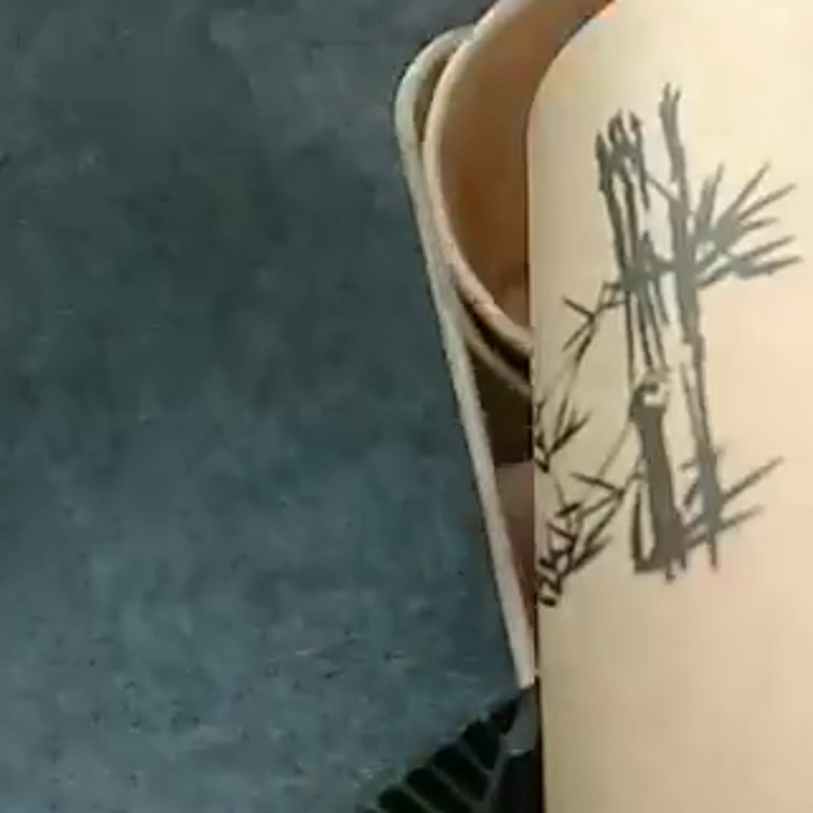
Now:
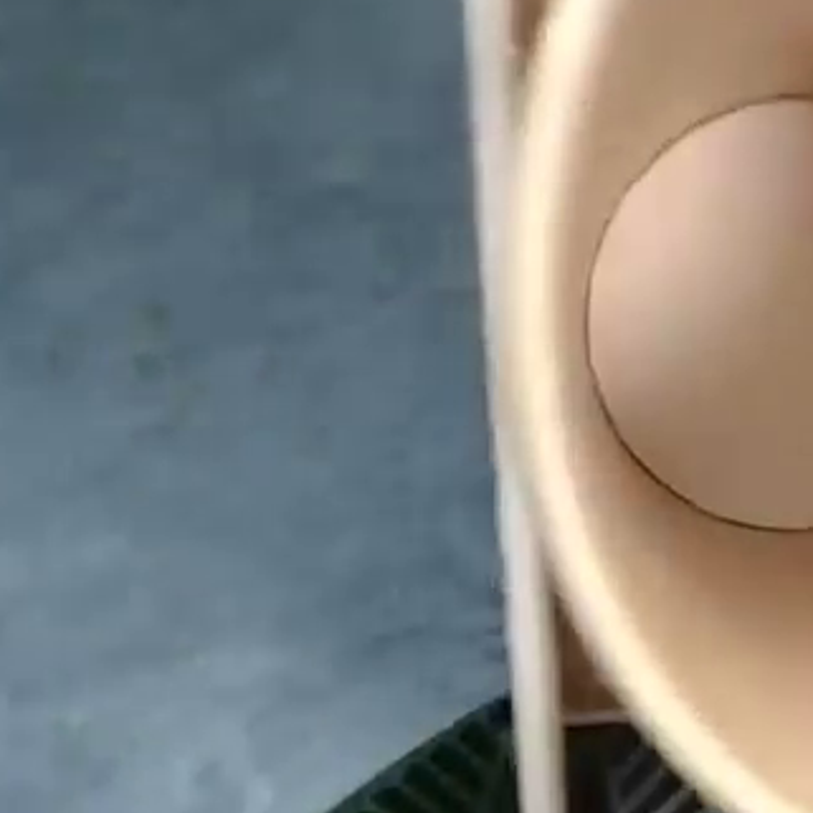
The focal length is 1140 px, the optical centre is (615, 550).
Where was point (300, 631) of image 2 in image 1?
[24, 723]
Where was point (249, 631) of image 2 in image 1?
out of view
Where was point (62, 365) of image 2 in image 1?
out of view
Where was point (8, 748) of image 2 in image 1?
out of view
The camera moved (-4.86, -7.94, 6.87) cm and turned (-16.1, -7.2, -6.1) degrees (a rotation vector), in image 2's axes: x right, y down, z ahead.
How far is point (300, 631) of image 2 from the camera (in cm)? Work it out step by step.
Match in image 1: (24, 723)
Lens distortion: small
With the camera's turn undone = (24, 723) rotated by (16.1, 7.2, 6.1) degrees = (196, 347)
Disparity in y = 347 - 631 = -284 px
Pixels from centre = 347 - 550 = -203 px
Depth = (focal length × move down - pixels from centre × move ahead) / disparity = (1140 × (-7.94) - (-203) × 6.87) / (-284) = (-9051.6 - (-1394.61)) / (-284) = -7656.99 / (-284) = 27.0 cm
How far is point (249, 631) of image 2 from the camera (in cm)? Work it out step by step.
Match in image 1: out of view, so can't triangulate
Estimated depth ≈ 26.8 cm
